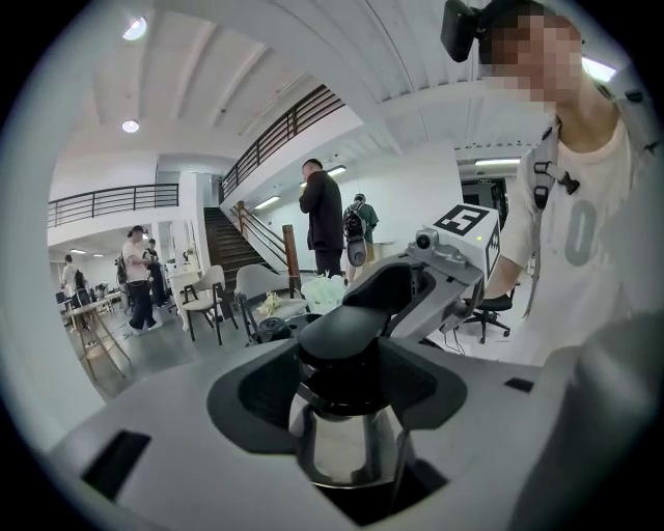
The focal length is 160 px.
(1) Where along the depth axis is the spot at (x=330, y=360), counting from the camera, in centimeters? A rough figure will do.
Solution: Approximately 9 cm
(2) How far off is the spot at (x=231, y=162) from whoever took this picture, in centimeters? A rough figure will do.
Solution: Approximately 466 cm
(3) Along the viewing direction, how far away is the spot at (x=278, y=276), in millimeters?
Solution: Approximately 1329 mm
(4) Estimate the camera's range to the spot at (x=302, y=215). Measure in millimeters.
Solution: Approximately 4070 mm
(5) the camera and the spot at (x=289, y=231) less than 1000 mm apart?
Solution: No
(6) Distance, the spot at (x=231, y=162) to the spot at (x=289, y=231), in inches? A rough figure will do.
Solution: Approximately 192 in
